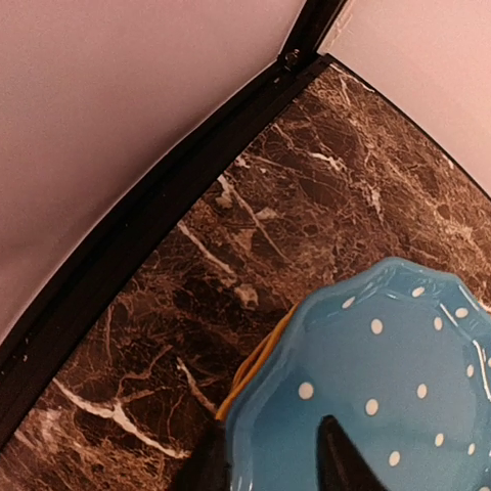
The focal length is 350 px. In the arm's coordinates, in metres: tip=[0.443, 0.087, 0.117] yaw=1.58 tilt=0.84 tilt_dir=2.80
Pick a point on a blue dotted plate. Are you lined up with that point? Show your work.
Blue dotted plate: at (392, 350)
Spot straight below the gripper: (209, 404)
Error right in the image: about 0.071 m
Error up in the image: about 0.025 m
Image right, in the arm's axes = (cos(yaw), sin(yaw)) = (cos(1.58), sin(1.58)) = (-0.009, 1.000)
Image up, in the arm's axes = (-sin(yaw), cos(yaw)) = (-1.000, -0.009)
Move = error right * image right + error up * image up = 0.071 * (-0.009, 1.000) + 0.025 * (-1.000, -0.009) = (-0.026, 0.071) m
Goal = tip + move = (0.443, 0.087) + (-0.026, 0.071) = (0.417, 0.158) m
Length of the move = sqrt((-0.026)^2 + 0.071^2) = 0.076 m
Lined up (within 0.02 m)? 0.076 >= 0.02, so no
